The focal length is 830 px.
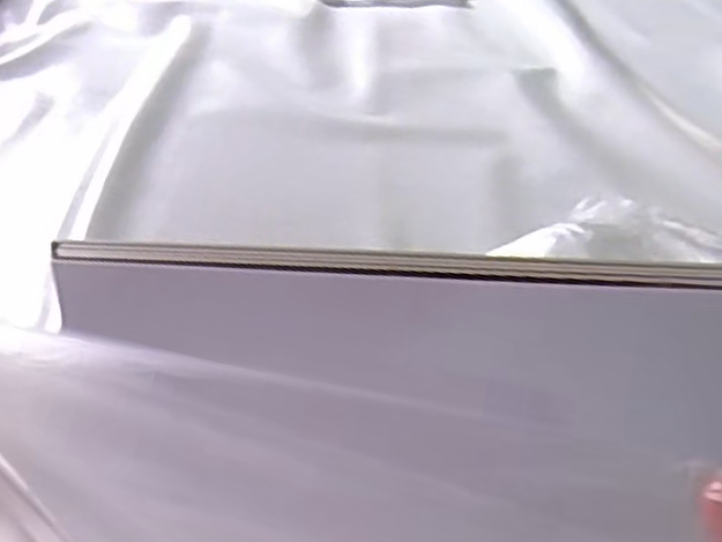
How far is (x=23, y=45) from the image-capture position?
91.6 cm

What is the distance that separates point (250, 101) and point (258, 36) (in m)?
0.150

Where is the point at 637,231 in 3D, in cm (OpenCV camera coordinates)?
(21.4, -3.1, 66.3)

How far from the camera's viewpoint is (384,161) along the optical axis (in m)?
0.805

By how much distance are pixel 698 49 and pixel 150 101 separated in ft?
2.215

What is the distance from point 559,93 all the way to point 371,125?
22.1 centimetres

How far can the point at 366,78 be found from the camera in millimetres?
927

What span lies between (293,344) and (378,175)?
1.655 feet

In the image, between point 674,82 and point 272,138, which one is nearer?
point 272,138

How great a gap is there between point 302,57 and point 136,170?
0.946 feet

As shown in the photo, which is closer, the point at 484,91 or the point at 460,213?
the point at 460,213

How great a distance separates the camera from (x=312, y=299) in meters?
0.295

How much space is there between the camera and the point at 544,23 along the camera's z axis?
1.076 metres

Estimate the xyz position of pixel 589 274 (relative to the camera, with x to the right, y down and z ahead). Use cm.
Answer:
(8.1, 0.1, 30.0)

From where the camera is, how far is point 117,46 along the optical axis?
927 mm

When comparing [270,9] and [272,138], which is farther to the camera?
[270,9]

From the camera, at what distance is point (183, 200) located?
71.5 cm

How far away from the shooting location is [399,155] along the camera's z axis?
81.5 cm

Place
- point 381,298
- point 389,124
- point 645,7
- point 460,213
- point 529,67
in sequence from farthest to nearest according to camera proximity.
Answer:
1. point 645,7
2. point 529,67
3. point 389,124
4. point 460,213
5. point 381,298

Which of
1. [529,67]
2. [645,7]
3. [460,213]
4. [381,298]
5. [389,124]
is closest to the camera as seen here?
[381,298]

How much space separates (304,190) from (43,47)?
0.385 metres

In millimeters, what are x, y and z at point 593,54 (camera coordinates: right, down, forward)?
(277, -259, 1019)

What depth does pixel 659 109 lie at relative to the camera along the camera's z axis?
91.6cm
